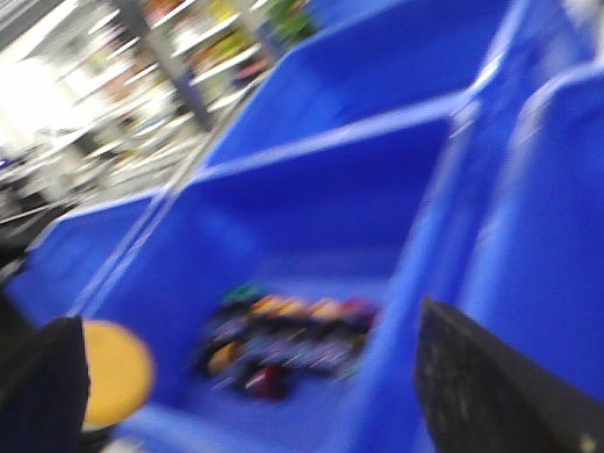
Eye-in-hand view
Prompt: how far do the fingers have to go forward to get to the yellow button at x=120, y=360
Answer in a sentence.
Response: Along the tool axis, the yellow button at x=120, y=360 sits beyond the tool tip by 0.063 m.

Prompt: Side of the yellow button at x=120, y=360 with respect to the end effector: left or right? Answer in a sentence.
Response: The yellow button at x=120, y=360 lies to the gripper's left.

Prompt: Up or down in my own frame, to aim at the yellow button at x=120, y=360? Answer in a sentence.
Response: Going by the hand-eye camera, the hand must shift toward the yellow button at x=120, y=360 down.

